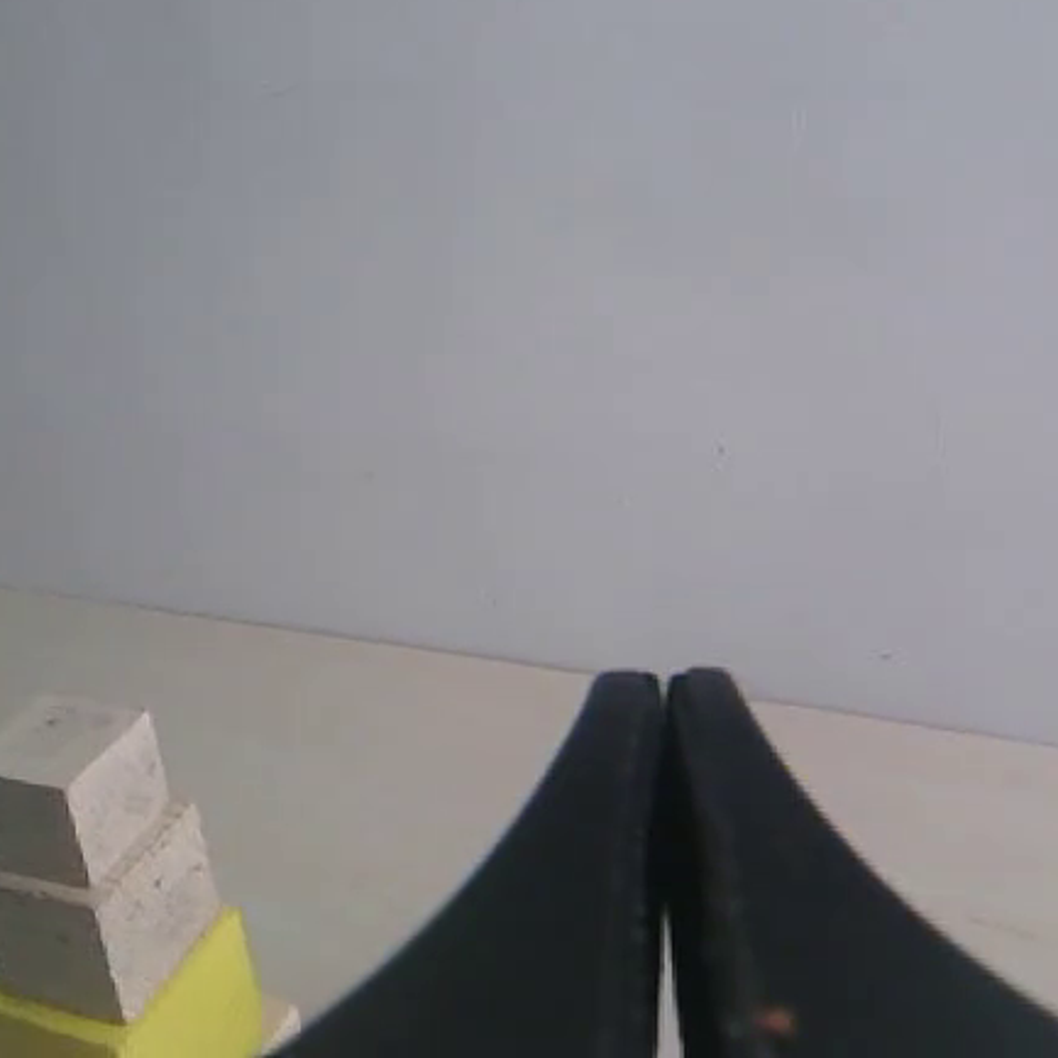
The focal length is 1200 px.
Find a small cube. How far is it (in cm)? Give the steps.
Location: (62, 788)
Edges: (63, 697), (63, 883)
Apparent size = 883 − 697 = 186 px
Physical size ≈ 5.6 cm
Depth = focal length × physical size ÷ apparent size = 1200 × 5.6 ÷ 186 = 36.1 cm
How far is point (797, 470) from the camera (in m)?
0.664
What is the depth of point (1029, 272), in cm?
58.3
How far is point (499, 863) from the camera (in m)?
0.083
